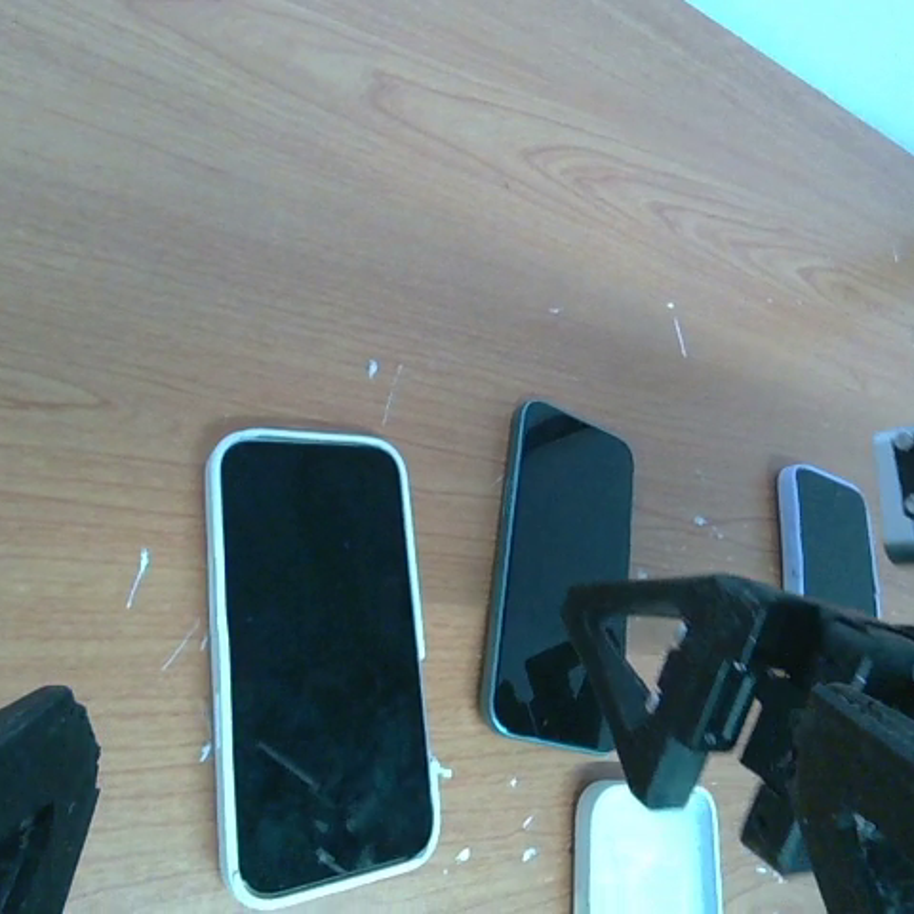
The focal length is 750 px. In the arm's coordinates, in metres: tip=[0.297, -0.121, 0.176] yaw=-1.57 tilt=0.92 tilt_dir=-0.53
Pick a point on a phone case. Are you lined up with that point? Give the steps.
Phone case: at (219, 638)
Where the gripper would land if it went straight down: (144, 721)
Gap right in the picture ~ 0.017 m
Gap up in the picture ~ 0.025 m
Picture right, in the arm's axes = (cos(yaw), sin(yaw)) = (cos(-1.57), sin(-1.57)) = (0.001, -1.000)
Picture up, in the arm's axes = (-sin(yaw), cos(yaw)) = (1.000, 0.001)
Move = gap right * picture right + gap up * picture up = 0.017 * (0.001, -1.000) + 0.025 * (1.000, 0.001) = (0.025, -0.017) m
Target = tip + move = (0.297, -0.121) + (0.025, -0.017) = (0.322, -0.138) m
Length of the move = sqrt(0.025**2 + (-0.017)**2) = 0.030 m
Lined up (within 0.02 m)? 0.030 >= 0.02, so no
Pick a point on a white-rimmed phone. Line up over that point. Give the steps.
White-rimmed phone: at (320, 741)
Where the gripper would land if it went straight down: (144, 721)
Gap right in the picture ~ 0.053 m
Gap up in the picture ~ -0.007 m
Picture right, in the arm's axes = (cos(yaw), sin(yaw)) = (cos(-1.57), sin(-1.57)) = (0.001, -1.000)
Picture up, in the arm's axes = (-sin(yaw), cos(yaw)) = (1.000, 0.001)
Move = gap right * picture right + gap up * picture up = 0.053 * (0.001, -1.000) + (-0.007) * (1.000, 0.001) = (-0.007, -0.053) m
Target = tip + move = (0.297, -0.121) + (-0.007, -0.053) = (0.290, -0.174) m
Length of the move = sqrt((-0.007)**2 + (-0.053)**2) = 0.053 m
Lined up already (within 0.02 m)? 0.053 >= 0.02, so no
